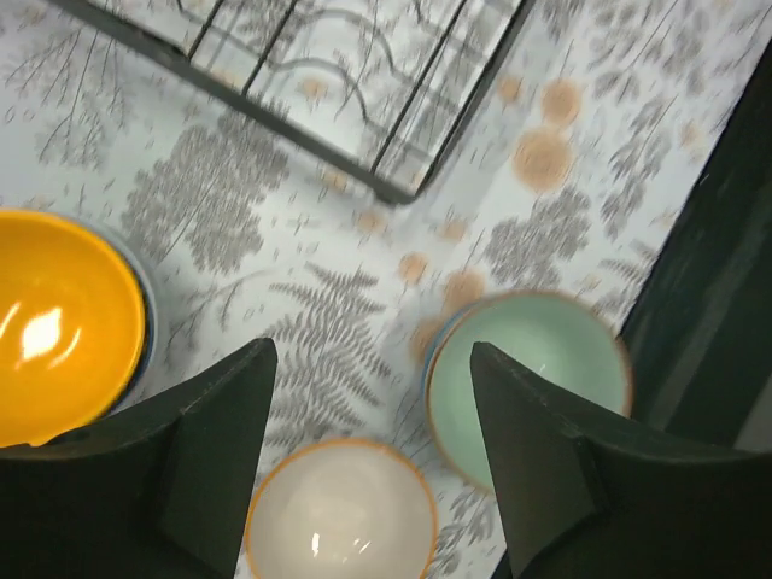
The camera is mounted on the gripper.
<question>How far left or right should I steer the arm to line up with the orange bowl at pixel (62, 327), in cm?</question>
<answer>left by 16.7 cm</answer>
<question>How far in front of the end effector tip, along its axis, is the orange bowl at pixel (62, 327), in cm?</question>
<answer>6.3 cm</answer>
